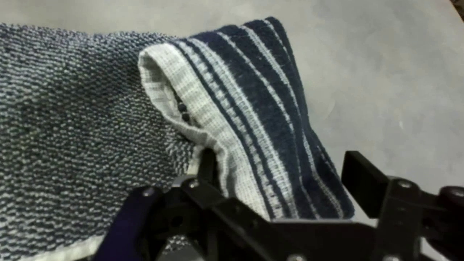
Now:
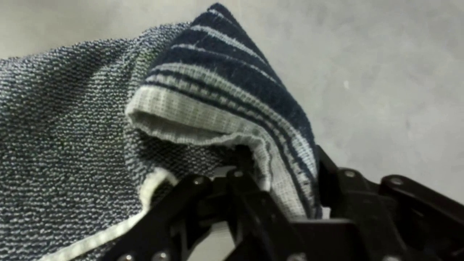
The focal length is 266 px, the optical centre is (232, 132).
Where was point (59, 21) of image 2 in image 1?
[170, 22]
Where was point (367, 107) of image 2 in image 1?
[418, 147]
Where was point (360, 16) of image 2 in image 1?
[408, 70]
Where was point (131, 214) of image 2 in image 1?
hidden
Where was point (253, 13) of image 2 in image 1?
[327, 49]
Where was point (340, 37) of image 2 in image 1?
[394, 84]
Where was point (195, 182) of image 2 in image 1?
on the gripper
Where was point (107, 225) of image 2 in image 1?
hidden
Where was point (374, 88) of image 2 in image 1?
[423, 132]
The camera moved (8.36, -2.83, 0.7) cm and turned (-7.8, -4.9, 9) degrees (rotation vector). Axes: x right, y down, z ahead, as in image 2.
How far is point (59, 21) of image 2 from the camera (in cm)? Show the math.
In image 1: (170, 22)
Lens distortion: small
Without the rotation = (170, 22) rotated by (7.8, 4.9, -9) degrees = (170, -10)
Parallax in x = 170 − 59 = 111 px
Pixels from centre = 170 − 232 = -62 px
Depth = (focal length × move right − pixels from centre × move ahead) / parallax = (266 × 8.36 − (-62) × 0.7) / 111 = (2223.76 − (-43.4)) / 111 = 2267.16 / 111 = 20.4 cm
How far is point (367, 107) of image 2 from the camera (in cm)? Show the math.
In image 1: (418, 147)
Lens distortion: small
Without the rotation = (418, 147) rotated by (7.8, 4.9, -9) degrees = (453, 77)
Parallax in x = 453 − 367 = 86 px
Pixels from centre = 453 − 232 = 221 px
Depth = (focal length × move right − pixels from centre × move ahead) / parallax = (266 × 8.36 − 221 × 0.7) / 86 = (2223.76 − 154.7) / 86 = 2069.06 / 86 = 24.1 cm
